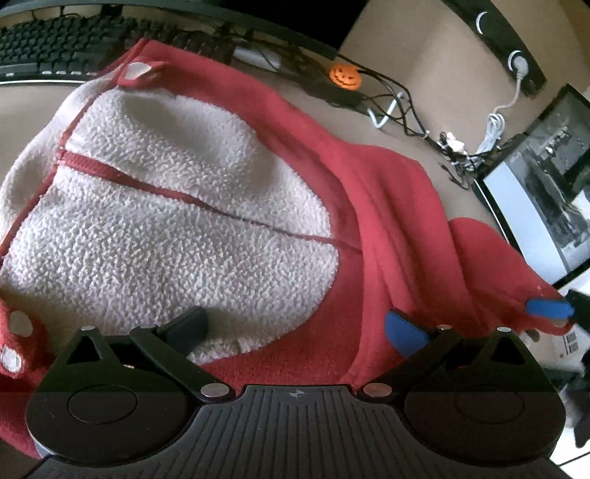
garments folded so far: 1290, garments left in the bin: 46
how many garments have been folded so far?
1290 garments

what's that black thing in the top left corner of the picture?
it's a computer keyboard.

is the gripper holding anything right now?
no, its fingers are spread apart with nothing gripped between them, though they're right by the red and white fabric.

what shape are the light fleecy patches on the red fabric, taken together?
roughly oval

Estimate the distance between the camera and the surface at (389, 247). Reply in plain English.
From where the picture was taken, the surface at (389, 247) is about 8.7 in away.

